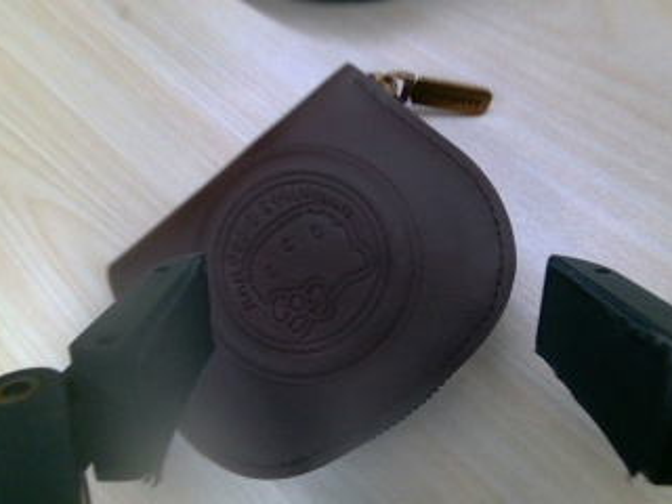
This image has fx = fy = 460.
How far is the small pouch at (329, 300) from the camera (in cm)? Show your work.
Real size ≈ 8.4 cm
Endpoints: (221, 173), (419, 404)
Size in pixels = sqrt((419 - 221)^2 + (404 - 173)^2) = 304 px
Distance from the camera = focal length * real size / size in pixels = 460 * 8.4 / 304 = 12.7 cm
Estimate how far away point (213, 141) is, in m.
0.162
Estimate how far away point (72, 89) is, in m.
0.177
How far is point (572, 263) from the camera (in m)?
0.089
